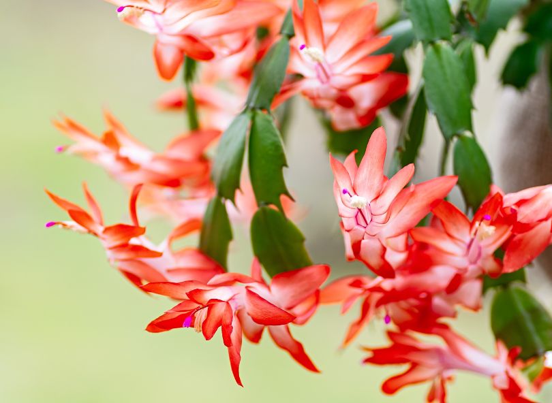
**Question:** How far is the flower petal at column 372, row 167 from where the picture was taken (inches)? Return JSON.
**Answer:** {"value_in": 18.3}

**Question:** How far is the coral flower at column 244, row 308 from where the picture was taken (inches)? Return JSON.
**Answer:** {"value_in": 20.0}

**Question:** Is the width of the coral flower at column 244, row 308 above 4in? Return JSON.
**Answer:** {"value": false}

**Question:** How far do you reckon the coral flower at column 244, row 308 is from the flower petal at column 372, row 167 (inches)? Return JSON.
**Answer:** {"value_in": 3.8}

